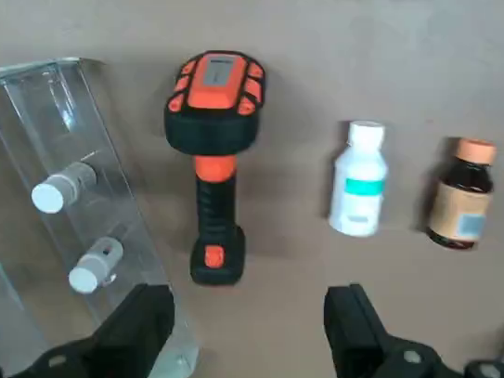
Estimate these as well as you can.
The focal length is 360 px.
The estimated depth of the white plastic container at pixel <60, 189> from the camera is 12.0 in.
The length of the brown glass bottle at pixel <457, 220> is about 4.0 in.
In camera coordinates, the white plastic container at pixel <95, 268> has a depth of 13.3 in.
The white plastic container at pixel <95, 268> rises 2.4 in from the work surface.
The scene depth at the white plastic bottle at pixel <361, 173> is 12.2 in.
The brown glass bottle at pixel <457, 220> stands 1.7 in high.
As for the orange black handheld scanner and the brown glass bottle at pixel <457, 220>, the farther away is the brown glass bottle.
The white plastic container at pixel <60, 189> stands 2.3 in high.
